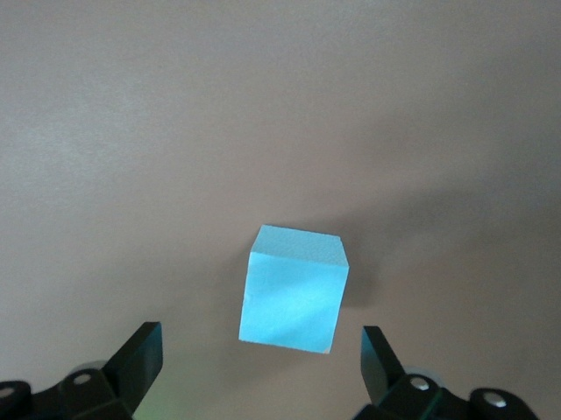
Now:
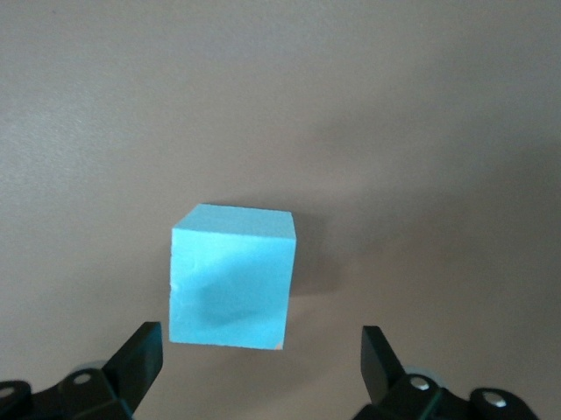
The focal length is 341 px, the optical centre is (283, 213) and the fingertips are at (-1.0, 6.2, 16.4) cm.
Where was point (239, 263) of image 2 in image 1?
[300, 283]
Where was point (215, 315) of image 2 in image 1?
[277, 322]
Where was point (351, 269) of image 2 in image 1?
[393, 281]
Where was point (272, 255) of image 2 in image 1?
[327, 278]
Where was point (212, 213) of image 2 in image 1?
[276, 236]
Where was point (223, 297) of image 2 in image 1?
[285, 309]
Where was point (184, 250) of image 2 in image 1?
[258, 269]
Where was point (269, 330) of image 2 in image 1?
[320, 337]
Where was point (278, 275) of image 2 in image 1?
[331, 294]
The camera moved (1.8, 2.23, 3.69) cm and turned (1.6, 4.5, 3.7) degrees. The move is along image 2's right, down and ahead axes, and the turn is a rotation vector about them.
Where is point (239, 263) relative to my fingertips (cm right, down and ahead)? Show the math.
In image 1: (300, 283)
Lens distortion: small
Without the rotation = (300, 283) rotated by (-1.6, -4.5, -3.7) degrees = (278, 292)
Parallax in x = 278 - 239 = 39 px
Pixels from centre = 278 - 283 = -5 px
Depth = (focal length * move right - pixels from centre * move ahead) / parallax = (341 * 1.8 - (-5) * 3.69) / 39 = (613.8 - (-18.45)) / 39 = 632.25 / 39 = 16.2 cm
Right of the camera = (x - centre x) * depth / focal length = (239 - 283) * 16.2 / 341 = -2.1 cm
Down from the camera = (y - centre y) * depth / focal length = (263 - 213) * 16.2 / 341 = 2.4 cm
From the fingertips = (right, down, depth) - fingertips = (-2.1, 2.4, 16.2) - (-1.0, 6.2, 16.4) = (-1.1, -3.8, -0.2) cm
Between the fingers? no
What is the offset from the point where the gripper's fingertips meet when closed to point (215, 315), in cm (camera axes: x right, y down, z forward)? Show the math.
In image 1: (277, 322)
Lens distortion: small
Without the rotation = (277, 322) rotated by (-1.6, -4.5, -3.7) degrees = (257, 334)
Parallax in x = 257 - 215 = 42 px
Pixels from centre = 257 - 283 = -26 px
Depth = (focal length * move right - pixels from centre * move ahead) / parallax = (341 * 1.8 - (-26) * 3.69) / 42 = (613.8 - (-95.94)) / 42 = 709.74 / 42 = 16.9 cm
Right of the camera = (x - centre x) * depth / focal length = (215 - 283) * 16.9 / 341 = -3.4 cm
Down from the camera = (y - centre y) * depth / focal length = (315 - 213) * 16.9 / 341 = 5.1 cm
From the fingertips = (right, down, depth) - fingertips = (-3.4, 5.1, 16.9) - (-1.0, 6.2, 16.4) = (-2.4, -1.1, 0.5) cm
Between the fingers? maybe
